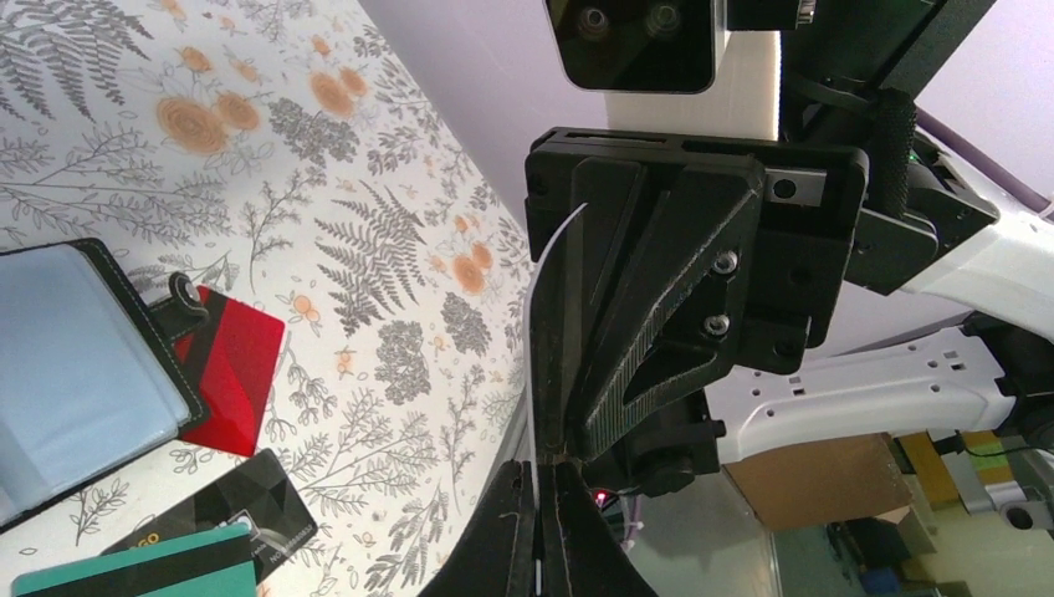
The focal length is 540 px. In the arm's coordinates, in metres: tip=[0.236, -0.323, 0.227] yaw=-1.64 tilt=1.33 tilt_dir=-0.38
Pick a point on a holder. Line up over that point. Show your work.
Holder: pixel (87, 374)
Going straight down, the gripper lands: below the image
Gap right in the image ~ -0.047 m
Gap up in the image ~ 0.090 m
Image right, in the arm's axes = (cos(yaw), sin(yaw)) = (cos(-1.64), sin(-1.64)) = (-0.069, -0.998)
Image up, in the arm's axes = (-sin(yaw), cos(yaw)) = (0.998, -0.069)
Move = gap right * image right + gap up * image up = -0.047 * (-0.069, -0.998) + 0.090 * (0.998, -0.069) = (0.093, 0.041) m
Goal = tip + move = (0.236, -0.323) + (0.093, 0.041) = (0.329, -0.282) m
Length of the move = sqrt(0.093**2 + 0.041**2) = 0.102 m
Lined up before the move (within 0.02 m)? 0.102 >= 0.02, so no
